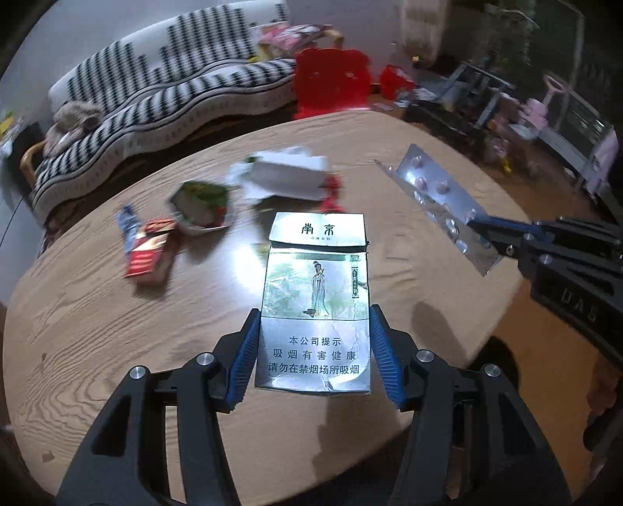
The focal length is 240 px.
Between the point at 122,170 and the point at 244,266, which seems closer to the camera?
the point at 244,266

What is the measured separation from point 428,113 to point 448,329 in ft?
4.093

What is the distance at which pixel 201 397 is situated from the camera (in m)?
0.056

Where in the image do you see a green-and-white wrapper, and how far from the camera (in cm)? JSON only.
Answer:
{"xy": [203, 202], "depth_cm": 26.5}

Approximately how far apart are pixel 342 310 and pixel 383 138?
42.6 centimetres

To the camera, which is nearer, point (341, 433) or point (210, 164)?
point (341, 433)

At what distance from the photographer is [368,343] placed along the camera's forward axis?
10.7cm

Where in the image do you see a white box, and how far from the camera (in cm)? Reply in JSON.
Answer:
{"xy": [288, 175], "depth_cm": 28.8}

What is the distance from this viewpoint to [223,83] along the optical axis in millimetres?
735

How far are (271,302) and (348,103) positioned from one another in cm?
101.4

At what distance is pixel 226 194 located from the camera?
0.926ft

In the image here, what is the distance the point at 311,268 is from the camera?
0.126 meters

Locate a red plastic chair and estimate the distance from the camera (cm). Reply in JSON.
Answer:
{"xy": [331, 82], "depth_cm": 81.1}

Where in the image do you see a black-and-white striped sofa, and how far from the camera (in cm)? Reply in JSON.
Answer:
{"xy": [164, 93], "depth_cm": 72.3}

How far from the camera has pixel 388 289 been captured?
0.779ft

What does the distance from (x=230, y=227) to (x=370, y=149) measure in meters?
0.281

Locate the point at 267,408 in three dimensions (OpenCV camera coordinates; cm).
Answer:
(-3.9, 13.3, 17.2)

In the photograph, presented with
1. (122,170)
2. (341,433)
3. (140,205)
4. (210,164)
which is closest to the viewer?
(341,433)

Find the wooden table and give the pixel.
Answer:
[97, 311]

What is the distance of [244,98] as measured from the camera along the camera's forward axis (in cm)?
78.9

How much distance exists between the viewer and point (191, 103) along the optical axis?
2.306 ft

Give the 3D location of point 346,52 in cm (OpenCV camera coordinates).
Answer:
(14.0, -82.1, 71.8)

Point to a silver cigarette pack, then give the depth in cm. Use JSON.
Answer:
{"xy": [317, 300], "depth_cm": 11.8}
